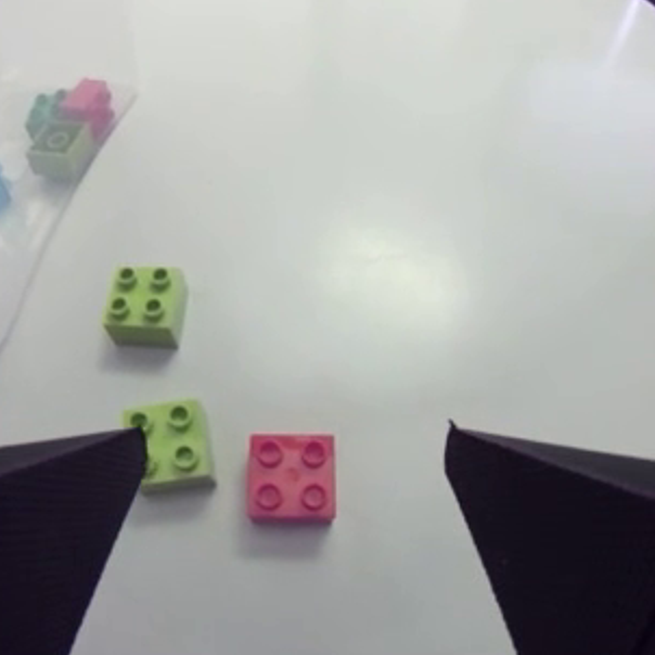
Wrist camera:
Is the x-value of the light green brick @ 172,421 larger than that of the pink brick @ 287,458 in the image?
no
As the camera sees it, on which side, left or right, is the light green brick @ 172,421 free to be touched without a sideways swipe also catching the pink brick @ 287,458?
left
